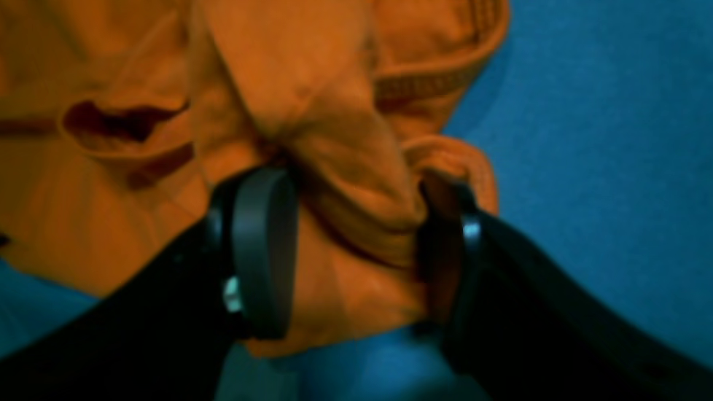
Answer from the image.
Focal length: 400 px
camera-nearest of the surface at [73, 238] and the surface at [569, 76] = surface at [569, 76]
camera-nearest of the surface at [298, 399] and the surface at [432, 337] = surface at [432, 337]
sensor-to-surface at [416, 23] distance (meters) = 0.106
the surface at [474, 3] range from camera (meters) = 0.105
